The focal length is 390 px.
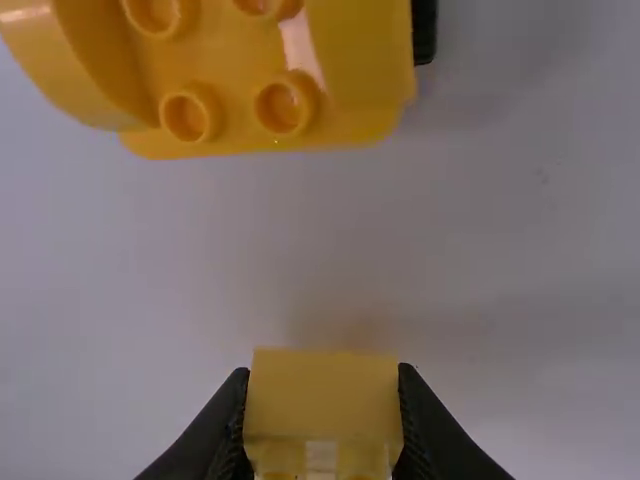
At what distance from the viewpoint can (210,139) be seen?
6.5cm

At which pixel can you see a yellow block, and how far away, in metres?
[322,403], 0.079 metres

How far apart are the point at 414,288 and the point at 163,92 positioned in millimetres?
69

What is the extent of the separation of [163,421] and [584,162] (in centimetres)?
16.8

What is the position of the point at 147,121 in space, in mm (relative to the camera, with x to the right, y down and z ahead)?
(-29, -21, 65)

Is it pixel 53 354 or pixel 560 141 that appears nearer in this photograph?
pixel 560 141

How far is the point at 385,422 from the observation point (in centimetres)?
7.7

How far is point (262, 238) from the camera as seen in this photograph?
0.327 feet

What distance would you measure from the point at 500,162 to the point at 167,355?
0.120m

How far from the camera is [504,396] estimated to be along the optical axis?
0.109 m

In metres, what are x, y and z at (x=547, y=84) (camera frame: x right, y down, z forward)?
(0.040, -0.028, 0.068)

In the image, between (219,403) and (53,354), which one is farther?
(53,354)

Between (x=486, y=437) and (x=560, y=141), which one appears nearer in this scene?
(x=560, y=141)

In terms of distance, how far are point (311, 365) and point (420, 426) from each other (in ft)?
0.091

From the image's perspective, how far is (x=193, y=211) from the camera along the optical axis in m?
0.100

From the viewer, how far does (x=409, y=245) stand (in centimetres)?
9.1

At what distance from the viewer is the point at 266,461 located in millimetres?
77

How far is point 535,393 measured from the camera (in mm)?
106
